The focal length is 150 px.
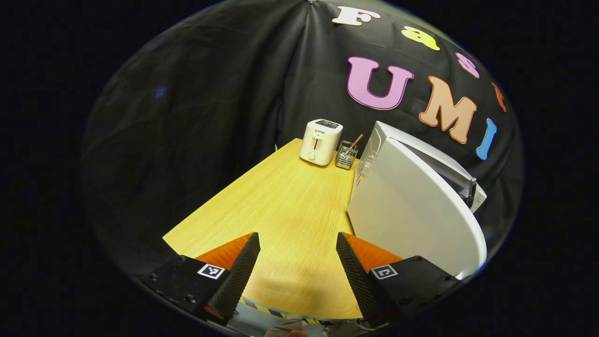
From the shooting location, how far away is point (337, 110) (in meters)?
0.69

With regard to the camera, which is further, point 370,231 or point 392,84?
point 392,84

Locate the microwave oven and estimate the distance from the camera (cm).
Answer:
(412,206), 17.2 cm

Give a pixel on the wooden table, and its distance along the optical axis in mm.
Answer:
(286,210), 357 mm

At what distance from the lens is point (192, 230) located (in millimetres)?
235

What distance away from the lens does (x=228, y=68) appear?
0.36 metres

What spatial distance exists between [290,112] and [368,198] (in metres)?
0.66

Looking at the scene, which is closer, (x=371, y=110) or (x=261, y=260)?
(x=261, y=260)

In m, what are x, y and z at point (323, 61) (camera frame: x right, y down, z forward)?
(0.123, -0.649, 0.564)

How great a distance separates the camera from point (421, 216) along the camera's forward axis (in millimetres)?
148

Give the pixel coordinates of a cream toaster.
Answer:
(321, 142)

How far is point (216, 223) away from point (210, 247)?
0.07m

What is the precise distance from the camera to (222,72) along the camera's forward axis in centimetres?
35.2

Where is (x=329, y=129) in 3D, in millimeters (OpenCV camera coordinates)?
(106, -170, 506)

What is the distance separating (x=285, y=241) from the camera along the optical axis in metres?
0.28

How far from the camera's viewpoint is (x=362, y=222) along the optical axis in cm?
30.2

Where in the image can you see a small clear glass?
[346, 155]

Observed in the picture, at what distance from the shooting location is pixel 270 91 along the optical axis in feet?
2.06

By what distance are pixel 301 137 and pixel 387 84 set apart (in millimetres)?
572

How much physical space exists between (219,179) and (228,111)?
0.34 metres

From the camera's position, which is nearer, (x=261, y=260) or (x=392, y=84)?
(x=261, y=260)
